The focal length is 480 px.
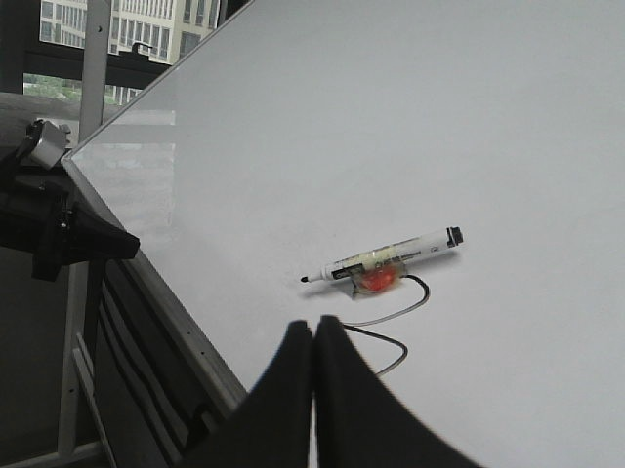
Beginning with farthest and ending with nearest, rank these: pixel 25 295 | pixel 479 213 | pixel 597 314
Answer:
1. pixel 25 295
2. pixel 479 213
3. pixel 597 314

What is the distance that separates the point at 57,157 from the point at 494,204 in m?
0.371

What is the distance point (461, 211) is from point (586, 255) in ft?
0.333

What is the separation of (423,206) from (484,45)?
22.0cm

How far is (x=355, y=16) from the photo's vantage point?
70.7cm

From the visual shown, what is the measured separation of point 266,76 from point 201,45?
288mm

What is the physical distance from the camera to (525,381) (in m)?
0.301

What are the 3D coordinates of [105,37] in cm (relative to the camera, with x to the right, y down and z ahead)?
(-36.0, -31.9, 82.5)

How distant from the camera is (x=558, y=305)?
32.1 cm

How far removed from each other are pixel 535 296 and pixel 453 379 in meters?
0.081

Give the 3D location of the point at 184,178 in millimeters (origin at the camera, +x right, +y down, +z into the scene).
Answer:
(-181, -61, 653)

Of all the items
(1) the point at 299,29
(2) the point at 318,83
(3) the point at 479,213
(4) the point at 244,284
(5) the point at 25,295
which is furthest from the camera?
(5) the point at 25,295

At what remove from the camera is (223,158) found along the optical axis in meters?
0.638

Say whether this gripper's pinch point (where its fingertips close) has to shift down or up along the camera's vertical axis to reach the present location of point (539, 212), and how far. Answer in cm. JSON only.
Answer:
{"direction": "up", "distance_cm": 4.1}

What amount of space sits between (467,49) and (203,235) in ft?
1.190

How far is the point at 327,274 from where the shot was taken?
1.314ft

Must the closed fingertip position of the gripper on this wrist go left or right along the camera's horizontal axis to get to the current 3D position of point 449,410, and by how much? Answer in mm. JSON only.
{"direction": "right", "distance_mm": 85}

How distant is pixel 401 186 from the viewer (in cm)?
45.4

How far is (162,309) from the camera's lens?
19.57 inches

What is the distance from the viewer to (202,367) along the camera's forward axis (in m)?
0.423

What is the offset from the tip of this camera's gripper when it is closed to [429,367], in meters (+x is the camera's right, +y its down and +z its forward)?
(0.078, 0.068, 0.217)

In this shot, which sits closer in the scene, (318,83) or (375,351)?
(375,351)

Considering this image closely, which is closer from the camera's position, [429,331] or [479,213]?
[429,331]

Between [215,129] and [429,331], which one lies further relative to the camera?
[215,129]

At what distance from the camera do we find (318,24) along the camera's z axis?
75.0 cm

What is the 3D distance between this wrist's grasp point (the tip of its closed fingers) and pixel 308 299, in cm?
30.6

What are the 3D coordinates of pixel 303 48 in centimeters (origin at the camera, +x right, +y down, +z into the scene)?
(-2.0, -26.5, 72.4)
